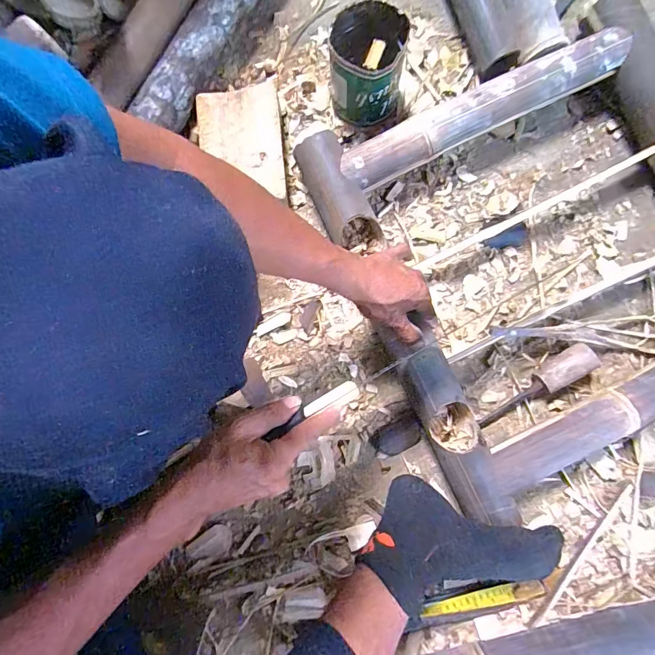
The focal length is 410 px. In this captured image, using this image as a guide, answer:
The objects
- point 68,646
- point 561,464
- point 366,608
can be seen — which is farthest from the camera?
point 561,464

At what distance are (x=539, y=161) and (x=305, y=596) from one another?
2.290 feet

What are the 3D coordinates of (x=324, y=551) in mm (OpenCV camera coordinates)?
(-4, 303, 548)

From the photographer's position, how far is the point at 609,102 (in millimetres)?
603

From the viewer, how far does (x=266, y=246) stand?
354mm

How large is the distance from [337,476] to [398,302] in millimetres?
270

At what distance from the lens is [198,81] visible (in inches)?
22.26

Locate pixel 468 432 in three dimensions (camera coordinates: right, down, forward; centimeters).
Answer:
(19.2, 14.4, 55.6)

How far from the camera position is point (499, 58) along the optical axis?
0.575 m

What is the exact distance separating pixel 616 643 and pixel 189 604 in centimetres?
52.4

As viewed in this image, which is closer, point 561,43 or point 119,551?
point 119,551

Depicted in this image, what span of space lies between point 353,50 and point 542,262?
397 millimetres

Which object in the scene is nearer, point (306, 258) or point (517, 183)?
point (306, 258)

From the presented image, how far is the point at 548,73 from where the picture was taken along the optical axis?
1.739 feet

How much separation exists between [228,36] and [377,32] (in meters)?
0.210

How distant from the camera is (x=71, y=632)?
11.50 inches

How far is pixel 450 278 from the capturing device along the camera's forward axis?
0.592m

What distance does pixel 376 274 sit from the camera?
1.451ft

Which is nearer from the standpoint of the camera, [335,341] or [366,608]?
[366,608]

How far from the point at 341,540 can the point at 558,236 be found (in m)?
0.535

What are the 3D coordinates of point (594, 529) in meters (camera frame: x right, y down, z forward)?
(0.367, 0.277, 0.557)

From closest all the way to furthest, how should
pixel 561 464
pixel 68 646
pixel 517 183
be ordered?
pixel 68 646, pixel 561 464, pixel 517 183

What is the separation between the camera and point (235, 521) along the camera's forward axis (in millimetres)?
556
